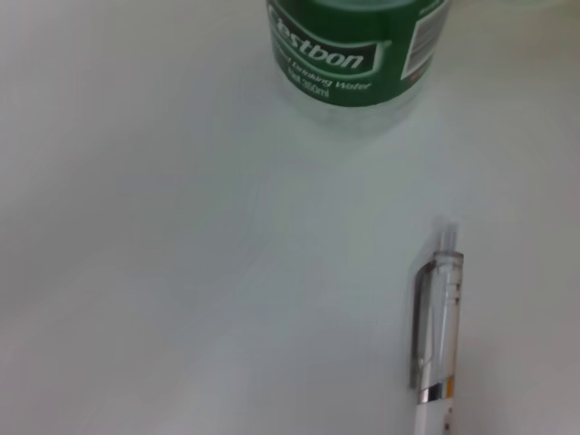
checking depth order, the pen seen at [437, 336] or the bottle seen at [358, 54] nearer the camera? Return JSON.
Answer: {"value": "bottle"}
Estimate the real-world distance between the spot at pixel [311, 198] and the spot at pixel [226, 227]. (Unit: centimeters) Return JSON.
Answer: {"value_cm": 3.5}
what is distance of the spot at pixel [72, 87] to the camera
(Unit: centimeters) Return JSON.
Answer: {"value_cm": 23.3}
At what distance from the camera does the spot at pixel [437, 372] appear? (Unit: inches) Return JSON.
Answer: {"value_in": 7.6}
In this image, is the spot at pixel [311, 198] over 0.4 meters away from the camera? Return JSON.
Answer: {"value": false}
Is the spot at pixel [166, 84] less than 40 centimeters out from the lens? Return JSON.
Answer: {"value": true}
